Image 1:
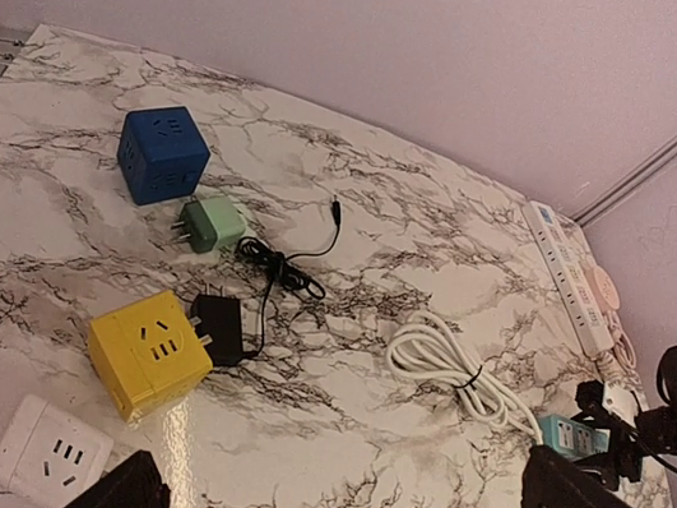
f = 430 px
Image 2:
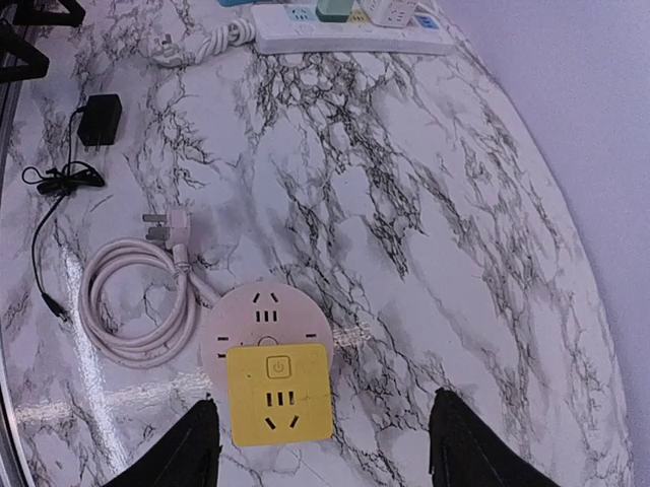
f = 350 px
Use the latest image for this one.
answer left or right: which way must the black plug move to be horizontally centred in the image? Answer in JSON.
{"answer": "right"}
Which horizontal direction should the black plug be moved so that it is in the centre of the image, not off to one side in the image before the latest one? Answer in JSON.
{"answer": "right"}
